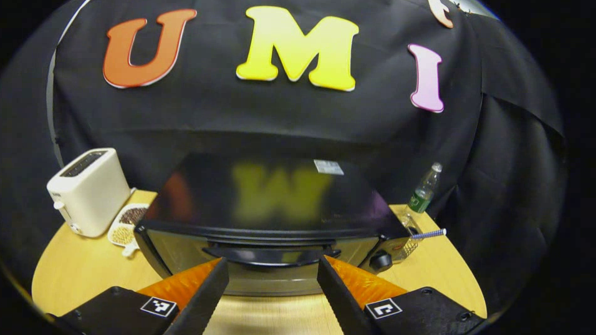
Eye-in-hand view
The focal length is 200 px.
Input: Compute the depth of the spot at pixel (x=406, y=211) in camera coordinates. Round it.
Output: 46 centimeters from the camera.
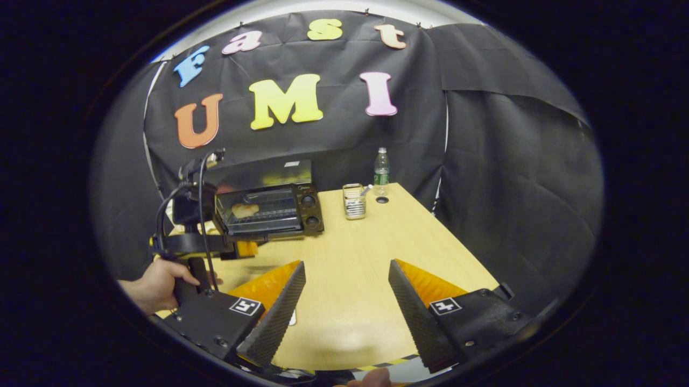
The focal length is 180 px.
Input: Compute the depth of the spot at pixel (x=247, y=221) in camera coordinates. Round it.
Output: 50 centimeters from the camera.
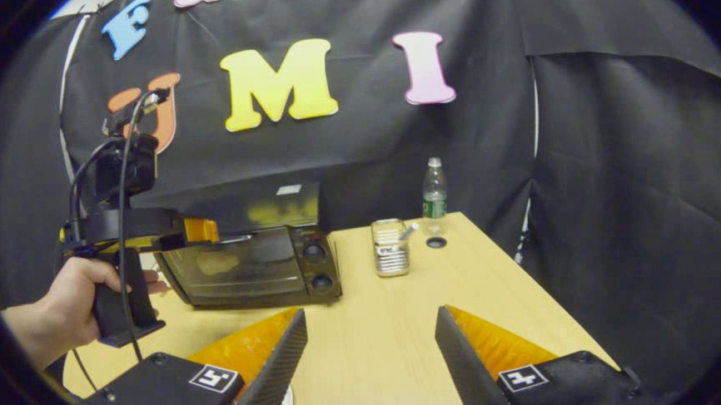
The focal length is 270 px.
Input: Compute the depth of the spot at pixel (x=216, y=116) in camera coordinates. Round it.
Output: 71 centimeters from the camera.
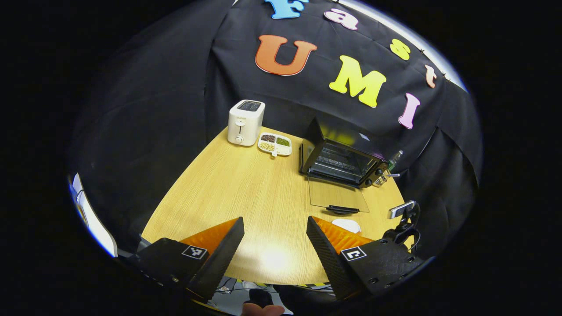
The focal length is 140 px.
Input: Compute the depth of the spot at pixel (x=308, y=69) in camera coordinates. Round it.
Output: 59 centimeters from the camera.
